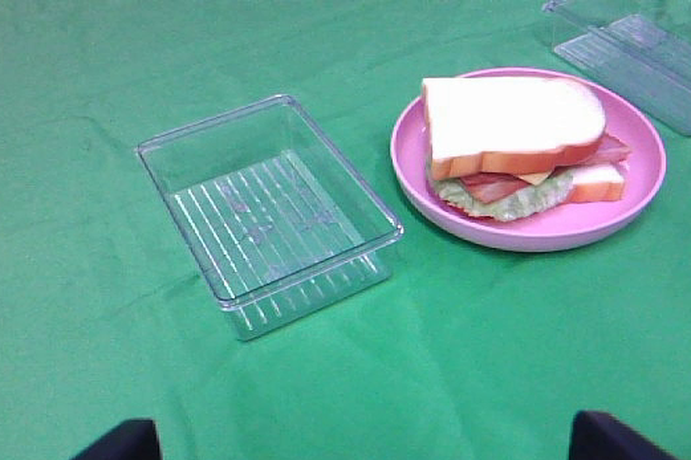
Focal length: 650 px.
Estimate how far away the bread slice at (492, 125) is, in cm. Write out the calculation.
True size ≈ 13.3 cm
Edge pixels: (428, 129), (606, 118)
Size in the image = sqrt((606 - 428)^2 + (129 - 118)^2) = 178 px
Distance from the camera = focal length * true size / size in the image = 650 * 13.3 / 178 = 48.6 cm
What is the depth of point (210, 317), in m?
0.454
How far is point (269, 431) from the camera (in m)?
0.395
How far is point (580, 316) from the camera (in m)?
0.443
